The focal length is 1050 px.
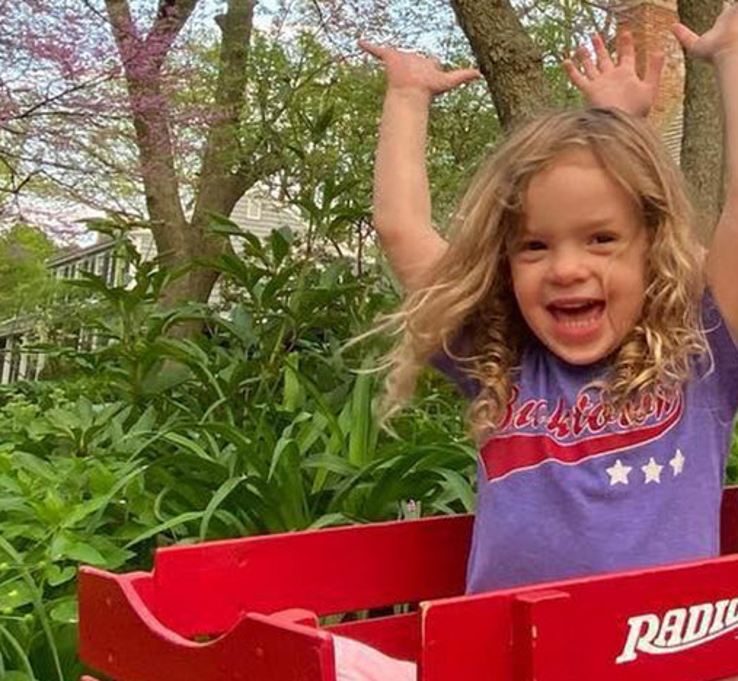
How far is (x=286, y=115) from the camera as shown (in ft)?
33.5

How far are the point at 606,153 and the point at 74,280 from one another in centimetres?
308

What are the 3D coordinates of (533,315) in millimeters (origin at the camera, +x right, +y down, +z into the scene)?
(280, -42, 1752)

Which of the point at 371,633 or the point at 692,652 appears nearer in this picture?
the point at 692,652

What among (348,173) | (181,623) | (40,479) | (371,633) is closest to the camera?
(181,623)

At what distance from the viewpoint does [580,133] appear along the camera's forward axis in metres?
1.75

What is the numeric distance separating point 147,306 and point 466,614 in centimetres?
302

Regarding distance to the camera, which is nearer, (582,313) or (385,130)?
(582,313)

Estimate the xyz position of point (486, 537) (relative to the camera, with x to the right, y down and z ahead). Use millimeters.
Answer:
(191, 315, 1654)

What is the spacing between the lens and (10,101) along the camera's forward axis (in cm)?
1277

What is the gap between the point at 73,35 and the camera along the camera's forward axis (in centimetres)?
1228

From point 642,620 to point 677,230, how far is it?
891 millimetres

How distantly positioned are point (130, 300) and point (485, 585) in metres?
2.18

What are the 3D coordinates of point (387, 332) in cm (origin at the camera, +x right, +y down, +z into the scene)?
(6, -2, 291)

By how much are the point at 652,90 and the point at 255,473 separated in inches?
52.0

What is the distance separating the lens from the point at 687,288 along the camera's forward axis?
1666 mm

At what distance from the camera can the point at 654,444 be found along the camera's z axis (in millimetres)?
1628

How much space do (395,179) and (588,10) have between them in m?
6.36

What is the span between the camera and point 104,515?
2.55m

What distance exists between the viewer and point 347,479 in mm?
2705

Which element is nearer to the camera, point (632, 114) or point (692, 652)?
point (692, 652)

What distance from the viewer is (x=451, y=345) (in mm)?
1897

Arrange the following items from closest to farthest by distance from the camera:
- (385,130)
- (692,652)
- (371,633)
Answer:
1. (692,652)
2. (371,633)
3. (385,130)
